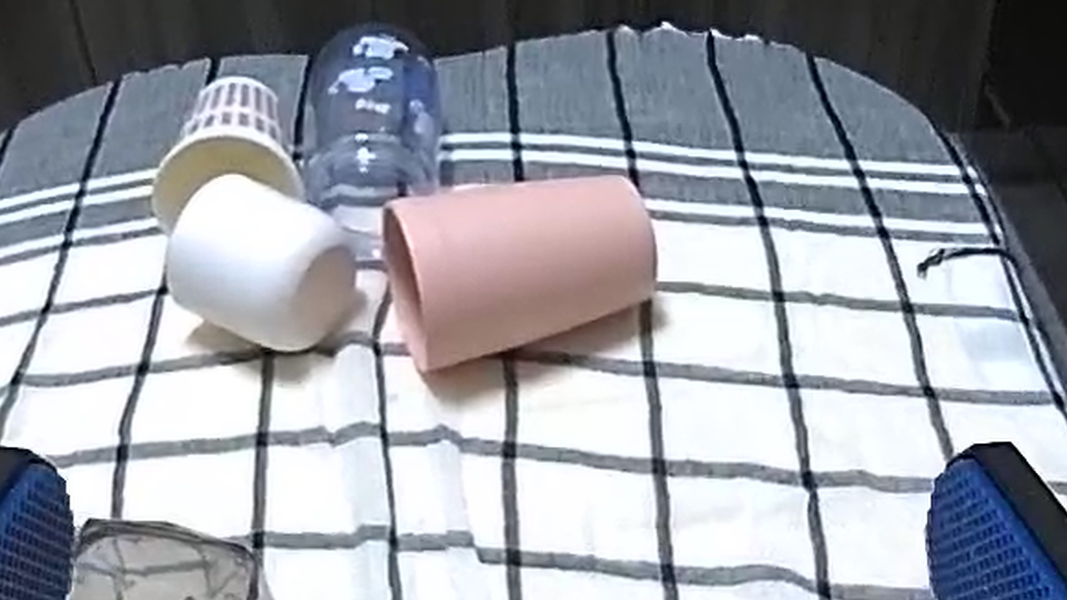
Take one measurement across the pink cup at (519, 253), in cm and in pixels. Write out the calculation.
True size: about 6.6 cm
Opposite edges: (502, 186), (541, 340)
Size in the image = sqrt((541 - 502)^2 + (340 - 186)^2) = 159 px
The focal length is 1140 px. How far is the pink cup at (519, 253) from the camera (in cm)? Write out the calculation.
Depth = focal length * true size / size in the image = 1140 * 6.6 / 159 = 47.3 cm
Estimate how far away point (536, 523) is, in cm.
41.6
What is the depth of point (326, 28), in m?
1.20
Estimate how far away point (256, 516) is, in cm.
42.5
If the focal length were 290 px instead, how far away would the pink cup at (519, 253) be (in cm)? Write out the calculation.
Depth = focal length * true size / size in the image = 290 * 6.6 / 159 = 12.0 cm
